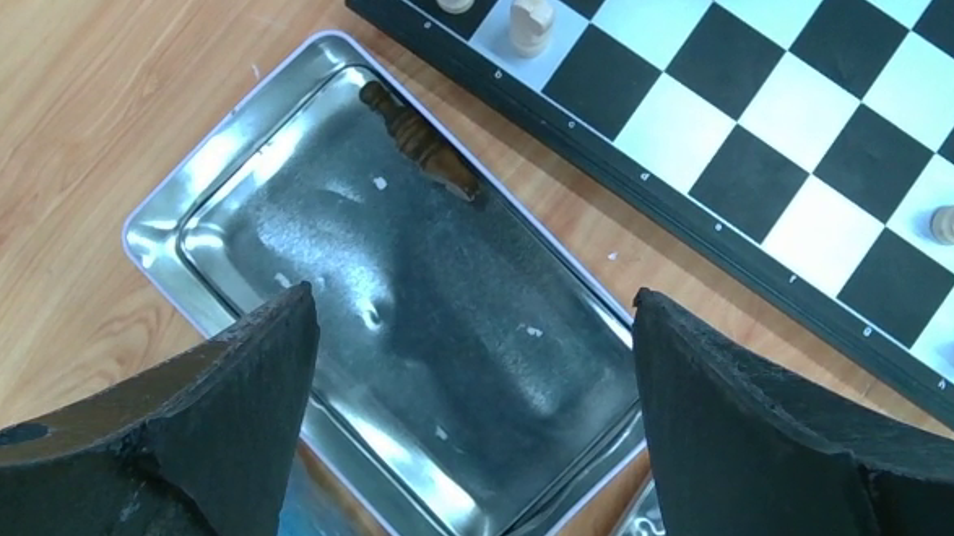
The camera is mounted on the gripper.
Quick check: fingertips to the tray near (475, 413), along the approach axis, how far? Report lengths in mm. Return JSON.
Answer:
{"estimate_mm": 43}
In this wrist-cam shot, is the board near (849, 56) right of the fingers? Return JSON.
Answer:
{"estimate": true}
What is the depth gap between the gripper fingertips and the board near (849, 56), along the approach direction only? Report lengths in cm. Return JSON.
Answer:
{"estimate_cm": 15}
